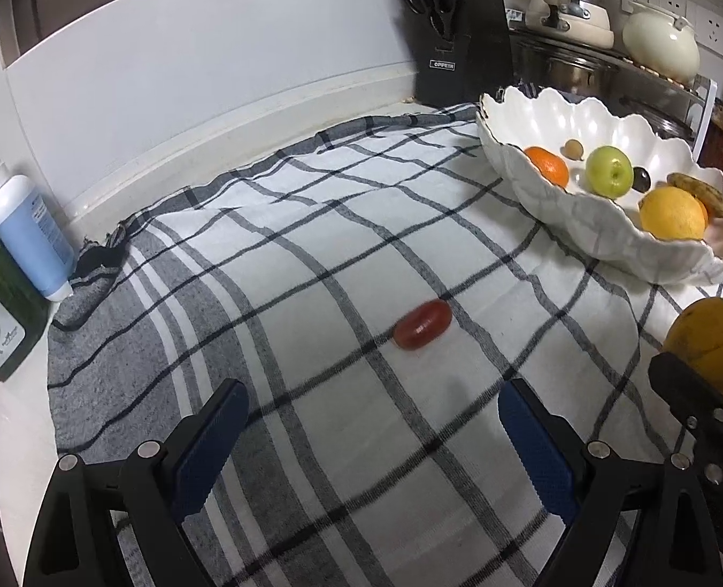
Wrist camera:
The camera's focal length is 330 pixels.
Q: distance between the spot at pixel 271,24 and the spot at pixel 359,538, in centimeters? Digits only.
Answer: 46.0
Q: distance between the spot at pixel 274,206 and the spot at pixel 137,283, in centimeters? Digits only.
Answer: 13.6
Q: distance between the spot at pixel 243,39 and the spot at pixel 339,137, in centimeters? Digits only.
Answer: 17.1
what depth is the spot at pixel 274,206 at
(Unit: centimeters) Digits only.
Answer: 26.9
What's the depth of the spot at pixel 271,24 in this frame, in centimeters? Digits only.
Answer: 27.8
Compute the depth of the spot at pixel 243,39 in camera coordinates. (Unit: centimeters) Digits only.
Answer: 27.2
